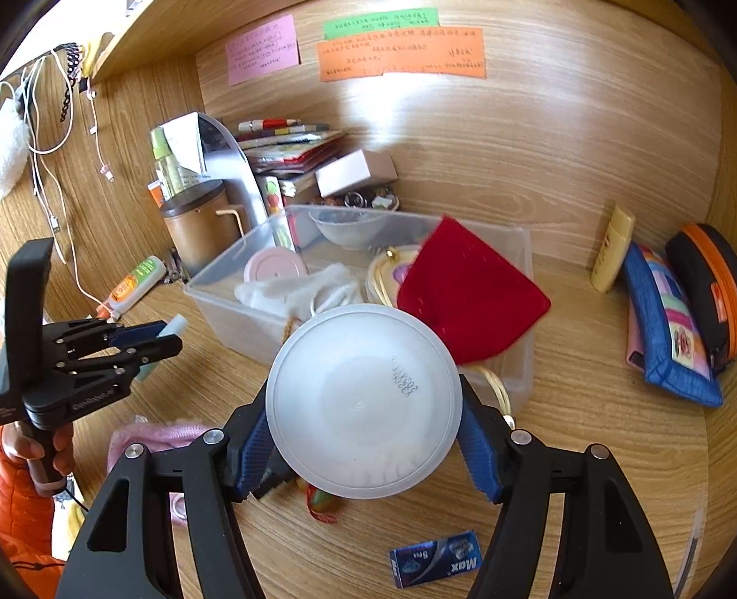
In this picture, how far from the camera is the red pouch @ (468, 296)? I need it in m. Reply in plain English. Close to 0.153 metres.
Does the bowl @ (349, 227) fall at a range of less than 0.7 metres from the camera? Yep
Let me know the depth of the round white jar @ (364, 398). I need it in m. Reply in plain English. Somewhere near 0.084 metres.
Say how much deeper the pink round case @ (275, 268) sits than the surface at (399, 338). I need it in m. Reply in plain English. The gap is 0.167 metres.
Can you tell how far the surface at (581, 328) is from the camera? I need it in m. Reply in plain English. That's 0.229 metres.
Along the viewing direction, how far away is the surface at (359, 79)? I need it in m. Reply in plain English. Around 0.284 metres.
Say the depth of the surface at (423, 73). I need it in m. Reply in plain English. Approximately 0.251 metres.
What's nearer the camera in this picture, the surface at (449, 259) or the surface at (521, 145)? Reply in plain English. The surface at (449, 259) sits closer.
